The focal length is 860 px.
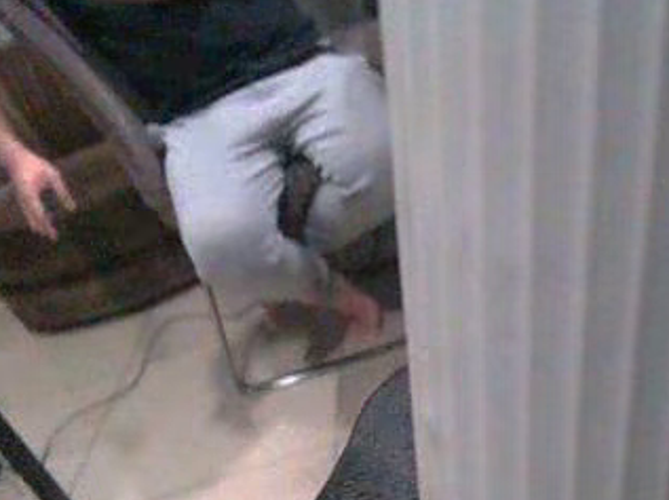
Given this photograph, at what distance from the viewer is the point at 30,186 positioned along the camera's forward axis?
53.55 inches

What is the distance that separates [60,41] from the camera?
4.646 ft

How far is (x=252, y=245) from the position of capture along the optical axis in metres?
1.34

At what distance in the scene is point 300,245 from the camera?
4.675 ft

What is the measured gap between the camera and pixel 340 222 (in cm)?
137.3

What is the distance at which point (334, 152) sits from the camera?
131.6 cm

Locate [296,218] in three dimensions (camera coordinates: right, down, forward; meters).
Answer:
(-0.058, -0.048, 1.414)

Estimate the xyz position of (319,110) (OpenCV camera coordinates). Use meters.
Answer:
(-0.018, -0.210, 1.348)

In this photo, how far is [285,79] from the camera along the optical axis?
138.0 centimetres

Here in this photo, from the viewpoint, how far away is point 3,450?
40.97 inches

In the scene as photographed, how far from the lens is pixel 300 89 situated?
53.58 inches
